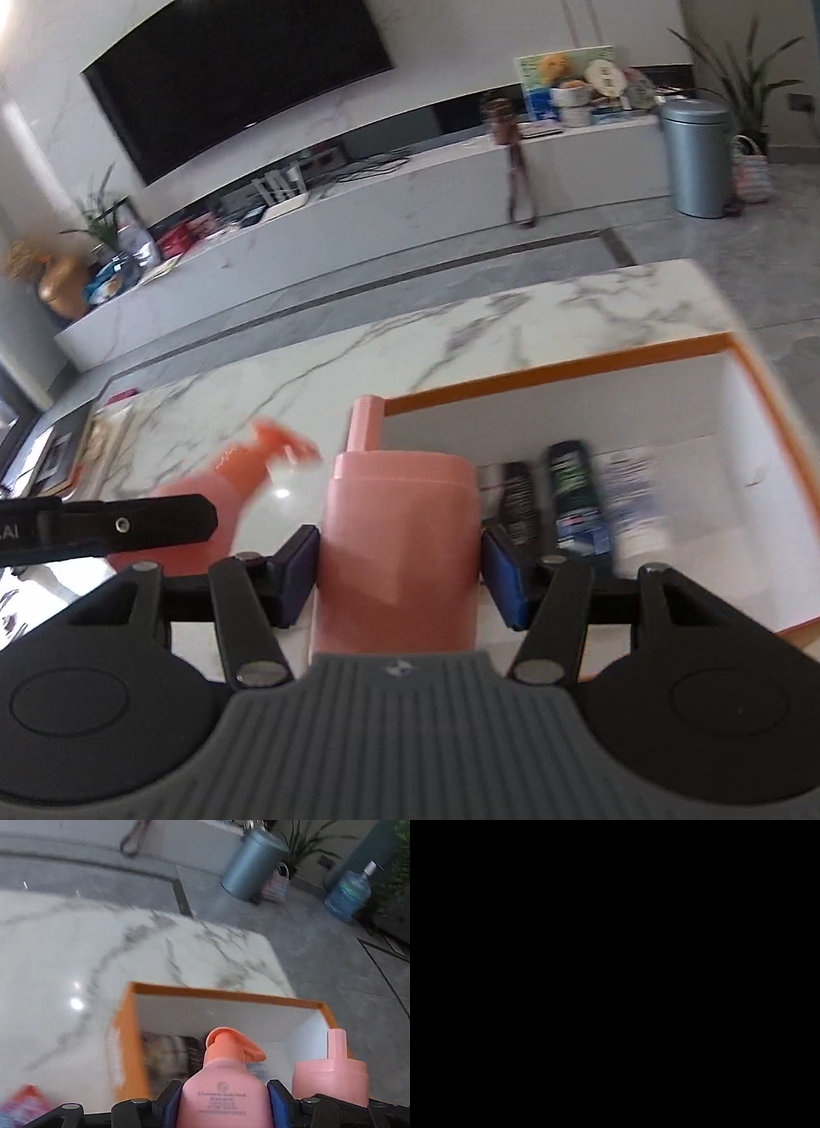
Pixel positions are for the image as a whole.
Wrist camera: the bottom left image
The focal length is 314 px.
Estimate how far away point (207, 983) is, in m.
0.543
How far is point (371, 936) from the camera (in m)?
2.726
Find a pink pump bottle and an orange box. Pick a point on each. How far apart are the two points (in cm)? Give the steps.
Pink pump bottle: at (225, 1123), depth ≈ 12.3 cm
Orange box: at (126, 1051), depth ≈ 29.4 cm
Offset in the image plane ≈ 9.9 cm
Depth offset = 29.4 − 12.3 = 17.1 cm
Straight-line distance = √(offset in the image plane² + depth offset²) = √(9.9² + 17.1²) = 19.8 cm
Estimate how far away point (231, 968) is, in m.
0.602
